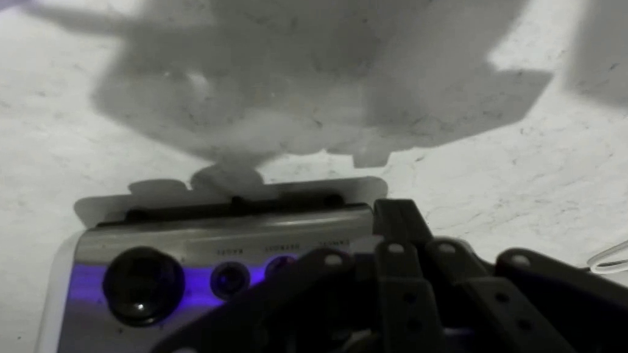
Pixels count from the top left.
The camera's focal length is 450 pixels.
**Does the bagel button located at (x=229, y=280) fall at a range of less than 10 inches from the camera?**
yes

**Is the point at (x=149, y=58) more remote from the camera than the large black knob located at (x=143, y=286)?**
no

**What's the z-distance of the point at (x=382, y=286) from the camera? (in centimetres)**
10.1 centimetres

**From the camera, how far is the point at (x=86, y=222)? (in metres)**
0.231 metres

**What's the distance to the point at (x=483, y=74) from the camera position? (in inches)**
6.7 inches

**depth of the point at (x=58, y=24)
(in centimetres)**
12.9 centimetres

